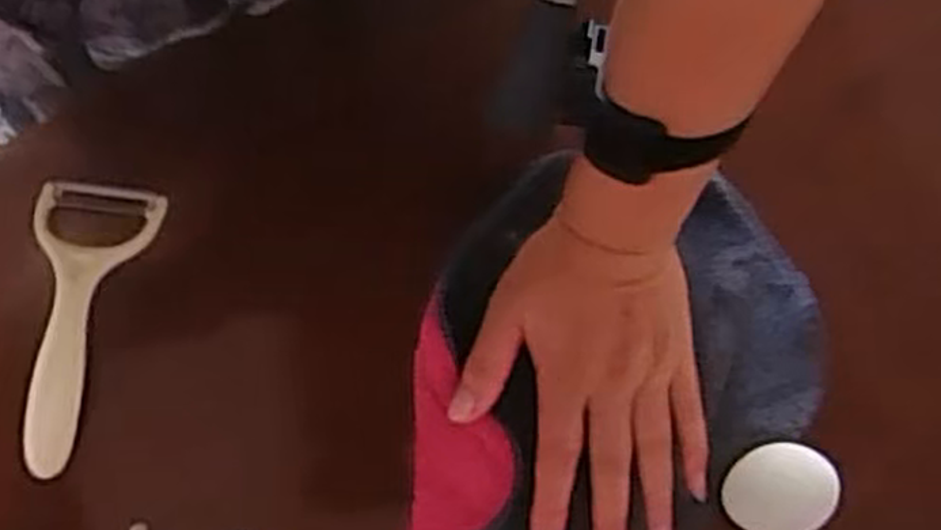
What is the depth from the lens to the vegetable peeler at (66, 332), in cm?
48.4
